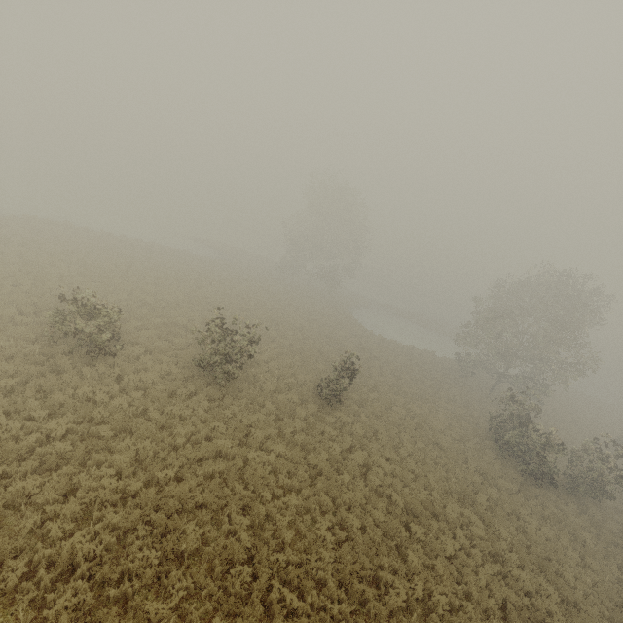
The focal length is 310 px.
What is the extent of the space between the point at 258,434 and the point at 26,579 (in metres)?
7.53

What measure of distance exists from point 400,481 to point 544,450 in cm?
1011

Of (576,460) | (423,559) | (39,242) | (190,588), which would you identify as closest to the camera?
(190,588)

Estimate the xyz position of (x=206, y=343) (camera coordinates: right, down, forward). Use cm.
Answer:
(-485, 147, 1445)

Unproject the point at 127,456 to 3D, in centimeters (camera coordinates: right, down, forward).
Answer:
(-599, 469, 1011)

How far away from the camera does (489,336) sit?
30.2 m

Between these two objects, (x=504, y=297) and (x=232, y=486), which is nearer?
(x=232, y=486)

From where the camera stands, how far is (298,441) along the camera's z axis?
1427 cm

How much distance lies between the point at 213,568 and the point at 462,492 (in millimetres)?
12224

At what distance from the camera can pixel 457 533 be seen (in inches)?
500

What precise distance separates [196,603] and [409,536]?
800 cm

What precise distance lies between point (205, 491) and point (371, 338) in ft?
94.6

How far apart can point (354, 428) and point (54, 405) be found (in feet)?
42.6

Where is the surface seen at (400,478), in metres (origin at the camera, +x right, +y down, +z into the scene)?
(4.18, 7.83, 14.62)

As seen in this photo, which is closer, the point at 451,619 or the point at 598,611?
the point at 451,619

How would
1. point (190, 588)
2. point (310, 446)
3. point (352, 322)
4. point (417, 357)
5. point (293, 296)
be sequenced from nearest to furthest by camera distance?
point (190, 588), point (310, 446), point (417, 357), point (352, 322), point (293, 296)

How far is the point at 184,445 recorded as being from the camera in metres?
11.9

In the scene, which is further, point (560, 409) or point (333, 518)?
point (560, 409)

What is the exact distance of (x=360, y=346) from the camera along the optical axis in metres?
32.3

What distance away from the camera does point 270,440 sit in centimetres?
1322
